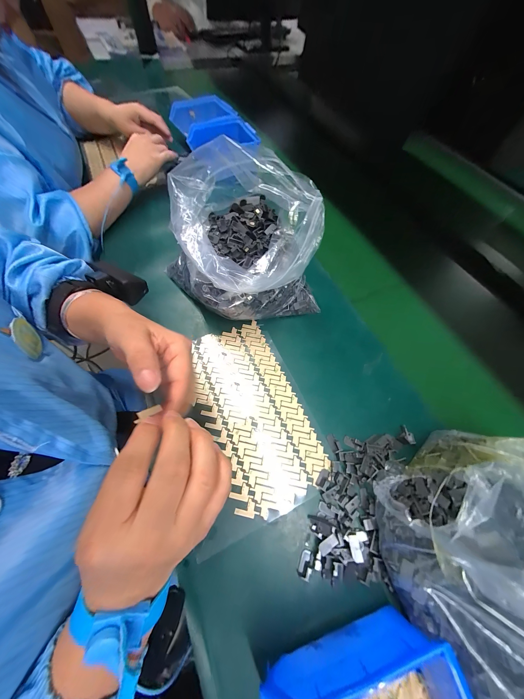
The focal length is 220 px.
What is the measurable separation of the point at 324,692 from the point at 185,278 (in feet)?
1.405

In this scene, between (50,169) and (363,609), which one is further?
(50,169)

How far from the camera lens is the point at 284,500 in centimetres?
25.1

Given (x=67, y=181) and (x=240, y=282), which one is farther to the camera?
(x=67, y=181)

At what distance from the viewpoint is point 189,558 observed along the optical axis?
0.745ft

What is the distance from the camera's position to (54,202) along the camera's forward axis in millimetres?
338

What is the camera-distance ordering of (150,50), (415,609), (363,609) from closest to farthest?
(415,609) → (363,609) → (150,50)

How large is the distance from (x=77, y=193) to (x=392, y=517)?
2.140 feet

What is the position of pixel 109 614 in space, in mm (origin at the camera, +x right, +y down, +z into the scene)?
(-90, 156, 131)

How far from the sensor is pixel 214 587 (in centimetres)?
21.7

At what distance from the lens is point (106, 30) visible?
0.760 meters

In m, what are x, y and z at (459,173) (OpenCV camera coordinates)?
(0.522, -0.463, 0.585)

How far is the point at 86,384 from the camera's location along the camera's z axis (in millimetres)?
240

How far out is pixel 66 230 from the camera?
35.1cm

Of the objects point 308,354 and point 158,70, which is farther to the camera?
point 158,70

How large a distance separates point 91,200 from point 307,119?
0.727 m

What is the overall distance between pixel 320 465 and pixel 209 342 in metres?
0.222

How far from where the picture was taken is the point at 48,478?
0.594 ft

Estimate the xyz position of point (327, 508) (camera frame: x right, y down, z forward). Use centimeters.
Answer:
(7.3, 17.6, 24.5)

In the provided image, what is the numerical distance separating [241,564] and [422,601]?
164mm

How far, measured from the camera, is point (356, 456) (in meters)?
0.264

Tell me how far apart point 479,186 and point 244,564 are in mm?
941

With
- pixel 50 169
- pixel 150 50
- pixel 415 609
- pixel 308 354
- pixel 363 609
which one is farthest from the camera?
pixel 150 50
